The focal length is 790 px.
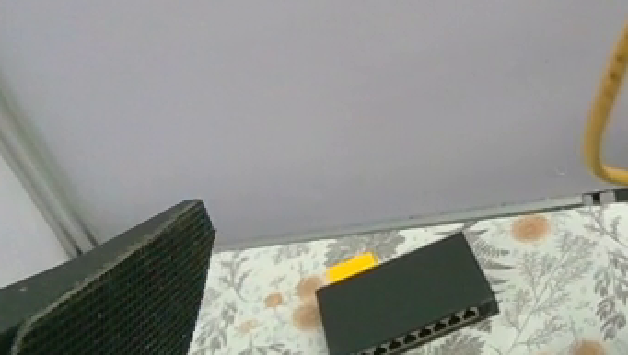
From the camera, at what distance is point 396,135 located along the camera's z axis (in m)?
0.89

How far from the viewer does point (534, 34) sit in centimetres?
77.5

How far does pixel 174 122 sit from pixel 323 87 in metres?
0.19

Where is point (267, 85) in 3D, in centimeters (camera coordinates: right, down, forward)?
(-4.7, -10.2, 88.5)

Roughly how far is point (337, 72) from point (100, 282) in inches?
29.81

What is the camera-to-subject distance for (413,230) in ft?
2.87

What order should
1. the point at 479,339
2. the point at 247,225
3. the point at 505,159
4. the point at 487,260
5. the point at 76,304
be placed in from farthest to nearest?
the point at 247,225
the point at 505,159
the point at 487,260
the point at 479,339
the point at 76,304

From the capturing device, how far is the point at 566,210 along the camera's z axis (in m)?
0.81

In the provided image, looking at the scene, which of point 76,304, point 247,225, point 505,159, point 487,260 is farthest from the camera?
point 247,225

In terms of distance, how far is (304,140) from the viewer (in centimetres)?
92.0

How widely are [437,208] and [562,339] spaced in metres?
0.29

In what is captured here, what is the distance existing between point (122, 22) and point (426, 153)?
0.35m

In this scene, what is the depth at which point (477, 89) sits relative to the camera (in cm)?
82.8

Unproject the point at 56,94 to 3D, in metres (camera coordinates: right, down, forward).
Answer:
(-0.285, -0.096, 0.957)

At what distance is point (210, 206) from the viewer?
3.323 ft

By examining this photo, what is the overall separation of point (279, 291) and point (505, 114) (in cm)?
30.6

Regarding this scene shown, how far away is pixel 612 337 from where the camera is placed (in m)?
0.66

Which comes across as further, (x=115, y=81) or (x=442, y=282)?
(x=115, y=81)

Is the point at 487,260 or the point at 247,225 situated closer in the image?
the point at 487,260

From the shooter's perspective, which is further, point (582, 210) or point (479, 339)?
point (582, 210)

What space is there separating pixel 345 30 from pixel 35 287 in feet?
2.42

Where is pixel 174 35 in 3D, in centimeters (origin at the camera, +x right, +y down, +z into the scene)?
(-14.4, -15.2, 87.2)

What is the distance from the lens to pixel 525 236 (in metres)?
0.80
